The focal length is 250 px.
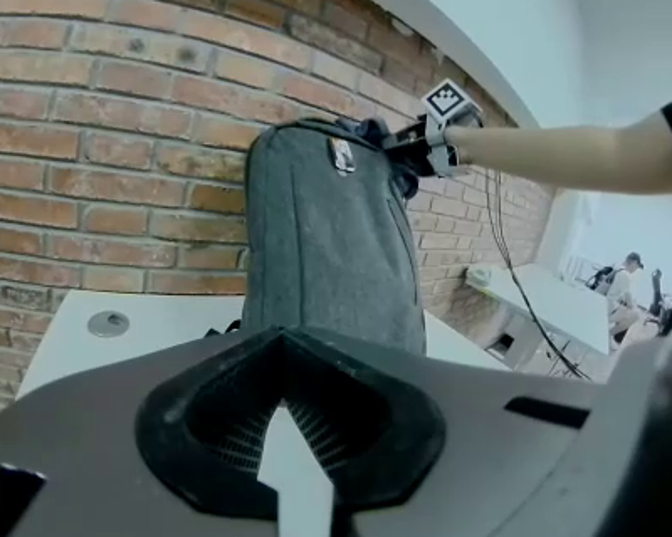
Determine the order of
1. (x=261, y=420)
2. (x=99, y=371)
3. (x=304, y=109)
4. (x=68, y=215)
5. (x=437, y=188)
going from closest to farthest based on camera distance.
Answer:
1. (x=99, y=371)
2. (x=261, y=420)
3. (x=68, y=215)
4. (x=304, y=109)
5. (x=437, y=188)

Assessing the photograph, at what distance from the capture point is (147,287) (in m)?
0.40

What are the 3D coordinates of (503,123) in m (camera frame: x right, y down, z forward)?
(0.707, -0.533, 0.862)

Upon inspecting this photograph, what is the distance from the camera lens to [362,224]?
366mm

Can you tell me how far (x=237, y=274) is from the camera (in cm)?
49.4

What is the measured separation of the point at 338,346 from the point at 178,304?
431mm

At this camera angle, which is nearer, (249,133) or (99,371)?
(99,371)

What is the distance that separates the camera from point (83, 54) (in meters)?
0.16

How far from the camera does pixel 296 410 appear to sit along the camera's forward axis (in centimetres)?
11.1

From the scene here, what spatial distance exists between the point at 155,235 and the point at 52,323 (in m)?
0.22

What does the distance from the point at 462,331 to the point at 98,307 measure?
61.67 inches

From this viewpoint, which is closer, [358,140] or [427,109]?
[427,109]

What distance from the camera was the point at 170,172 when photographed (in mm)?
333

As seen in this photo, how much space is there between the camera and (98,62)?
7.32 inches

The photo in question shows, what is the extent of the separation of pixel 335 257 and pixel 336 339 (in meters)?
0.21

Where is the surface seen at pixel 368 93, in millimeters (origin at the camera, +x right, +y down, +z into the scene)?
(89, -377, 477)

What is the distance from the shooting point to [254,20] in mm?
285

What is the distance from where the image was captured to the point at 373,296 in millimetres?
327

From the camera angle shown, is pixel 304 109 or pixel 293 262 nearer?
pixel 293 262

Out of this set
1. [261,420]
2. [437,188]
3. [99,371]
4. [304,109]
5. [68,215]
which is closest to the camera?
[99,371]

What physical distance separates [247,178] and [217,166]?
0.11m

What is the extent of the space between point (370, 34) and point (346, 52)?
87 millimetres

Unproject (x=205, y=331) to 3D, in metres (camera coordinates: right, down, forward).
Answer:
(-0.208, 0.113, 0.388)
